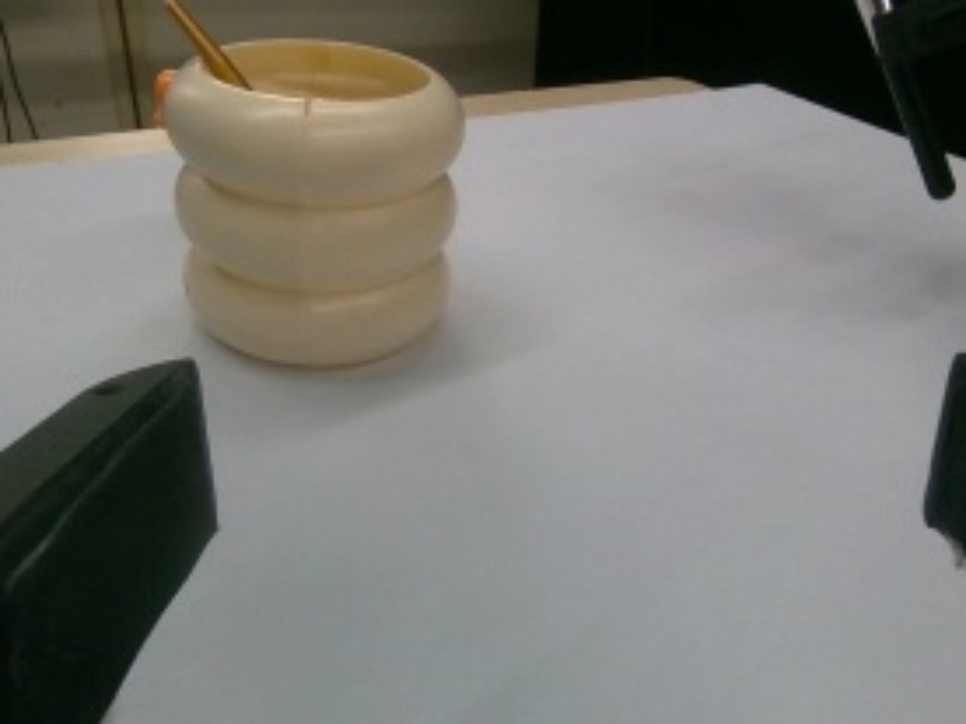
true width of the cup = 9.6 cm
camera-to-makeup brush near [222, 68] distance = 25.5 cm
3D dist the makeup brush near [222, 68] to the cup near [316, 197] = 6.0 cm
